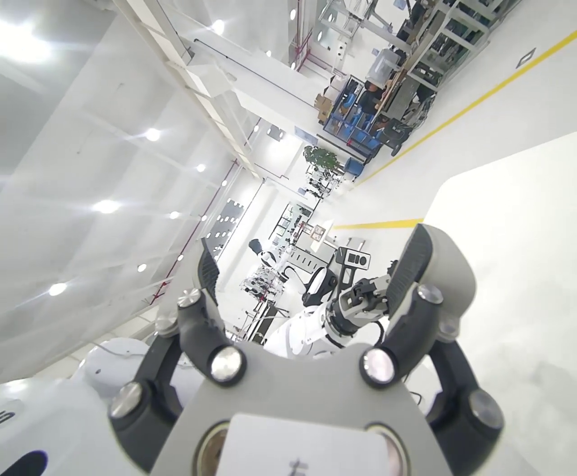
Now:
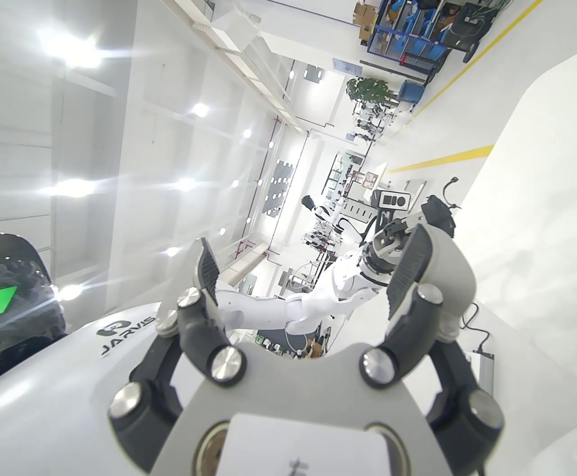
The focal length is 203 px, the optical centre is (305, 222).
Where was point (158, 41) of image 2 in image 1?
[123, 63]
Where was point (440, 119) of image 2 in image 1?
[375, 192]
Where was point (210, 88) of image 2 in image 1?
[170, 118]
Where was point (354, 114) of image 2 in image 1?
[307, 173]
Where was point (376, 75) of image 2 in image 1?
[328, 147]
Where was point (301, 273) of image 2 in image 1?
[232, 326]
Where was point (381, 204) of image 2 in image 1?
[346, 262]
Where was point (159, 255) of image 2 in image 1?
[33, 295]
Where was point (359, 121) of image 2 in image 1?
[311, 179]
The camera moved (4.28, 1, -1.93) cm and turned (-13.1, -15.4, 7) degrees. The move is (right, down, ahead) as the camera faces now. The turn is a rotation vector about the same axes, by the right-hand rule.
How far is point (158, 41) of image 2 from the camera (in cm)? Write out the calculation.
Same point in image 1: (123, 63)
Lens distortion: small
With the camera's turn undone = (123, 63) rotated by (13.1, 15.4, -7) degrees = (161, 40)
Shift in x = 161 - 158 = 3 px, too small to triangulate
Depth by eye: about 383.2 cm
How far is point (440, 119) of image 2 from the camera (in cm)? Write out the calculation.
Same point in image 1: (375, 192)
Lens distortion: small
With the camera's turn undone = (375, 192) rotated by (13.1, 15.4, -7) degrees = (444, 119)
Shift in x = 444 - 440 = 4 px, too small to triangulate
Depth by eye: about 300.2 cm
